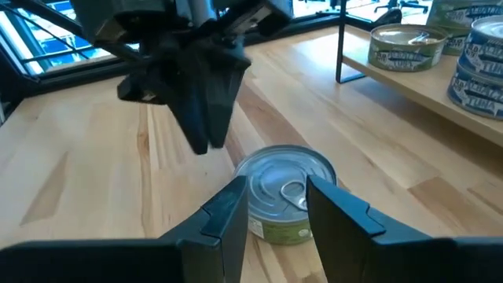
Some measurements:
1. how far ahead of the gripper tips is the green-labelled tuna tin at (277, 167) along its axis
Roughly 4.0 in.
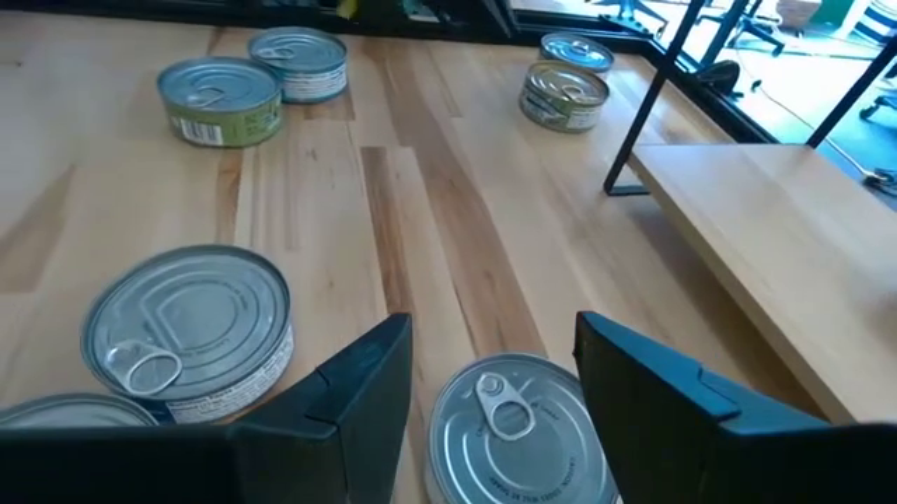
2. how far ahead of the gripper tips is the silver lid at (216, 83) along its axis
Roughly 10.8 in.
